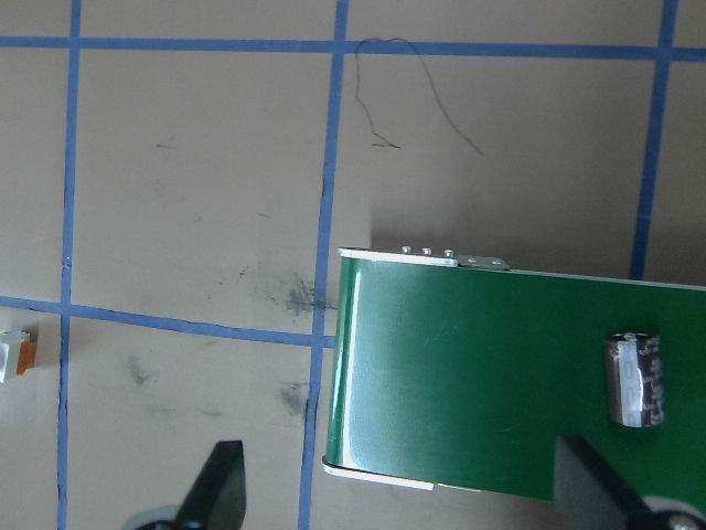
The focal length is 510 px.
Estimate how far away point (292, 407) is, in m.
0.44
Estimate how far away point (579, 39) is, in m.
0.38
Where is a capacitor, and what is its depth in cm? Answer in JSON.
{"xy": [633, 363], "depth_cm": 31.6}
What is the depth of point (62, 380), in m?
0.48
